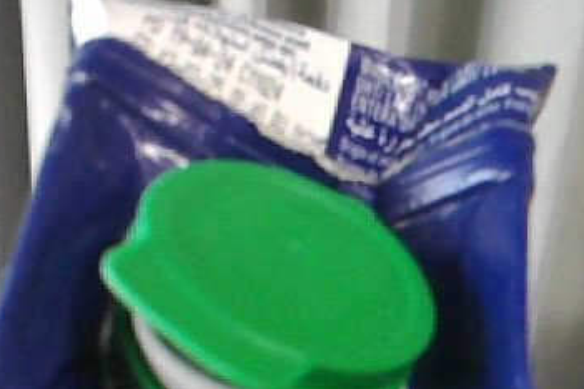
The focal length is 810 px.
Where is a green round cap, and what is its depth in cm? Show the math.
Pixel: (265, 273)
Edges: (143, 197), (410, 366)
Apparent size = sqrt((410 - 143)**2 + (366 - 197)**2) = 316 px
True size ~ 2.7 cm
Distance from the camera = focal length * true size / apparent size = 810 * 2.7 / 316 = 6.9 cm
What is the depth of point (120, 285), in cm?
6.5
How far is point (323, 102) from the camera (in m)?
0.09
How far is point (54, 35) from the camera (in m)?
0.52
